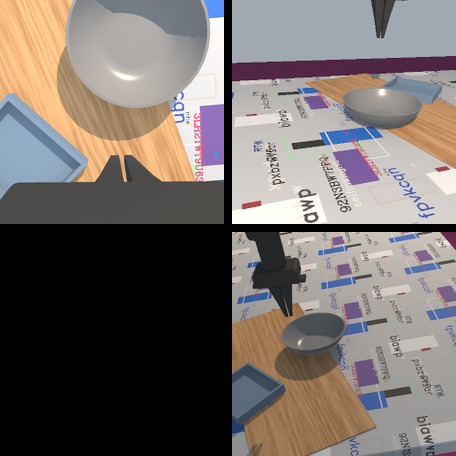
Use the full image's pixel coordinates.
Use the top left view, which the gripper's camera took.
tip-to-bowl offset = 1.1 inches to the right, then 3.1 inches up, then 5.4 inches forward
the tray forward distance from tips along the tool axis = 5.3 inches
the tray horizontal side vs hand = left
